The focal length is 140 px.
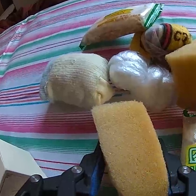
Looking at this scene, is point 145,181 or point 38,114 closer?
point 145,181

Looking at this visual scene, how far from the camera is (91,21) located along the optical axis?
227 millimetres

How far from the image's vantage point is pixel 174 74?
0.345 feet

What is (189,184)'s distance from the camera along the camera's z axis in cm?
5.3

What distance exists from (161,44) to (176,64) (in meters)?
0.030

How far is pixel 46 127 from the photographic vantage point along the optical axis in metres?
0.160

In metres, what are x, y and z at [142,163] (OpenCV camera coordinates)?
(0.023, 0.035, 0.068)

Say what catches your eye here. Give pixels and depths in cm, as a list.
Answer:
- sponge (131, 151): 7.3 cm

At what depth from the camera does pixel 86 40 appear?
182 millimetres

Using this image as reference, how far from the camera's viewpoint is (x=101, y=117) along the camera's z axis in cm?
8.6

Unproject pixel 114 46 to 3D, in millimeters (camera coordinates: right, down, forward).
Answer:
(20, -70, 183)

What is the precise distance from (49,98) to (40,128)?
0.142ft

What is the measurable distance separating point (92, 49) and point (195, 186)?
0.622 ft

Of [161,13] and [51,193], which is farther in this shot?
[161,13]

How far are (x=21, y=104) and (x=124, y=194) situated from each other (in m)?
0.183

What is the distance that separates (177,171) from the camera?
66 mm

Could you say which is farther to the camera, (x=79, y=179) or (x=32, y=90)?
(x=32, y=90)

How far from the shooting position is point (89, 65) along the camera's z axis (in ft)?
0.418
